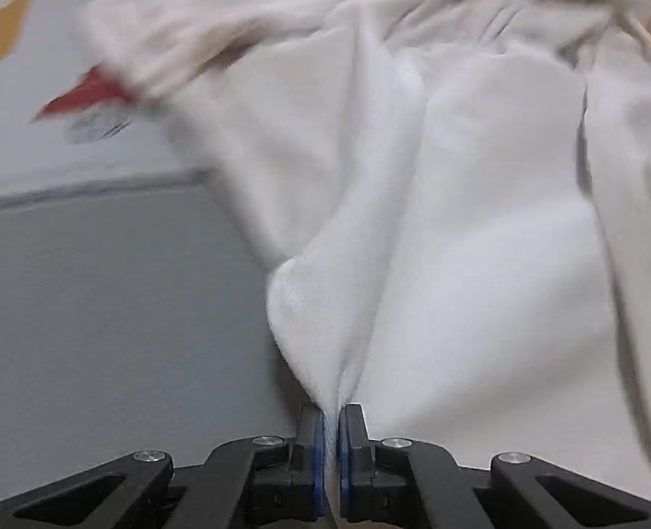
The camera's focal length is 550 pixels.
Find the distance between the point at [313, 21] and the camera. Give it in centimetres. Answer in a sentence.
The depth is 30.0cm.
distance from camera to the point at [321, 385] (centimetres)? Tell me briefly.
About 15.7cm.
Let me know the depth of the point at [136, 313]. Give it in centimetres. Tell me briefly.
22.6cm.
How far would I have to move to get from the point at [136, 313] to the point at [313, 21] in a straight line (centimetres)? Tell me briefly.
approx 19.5cm
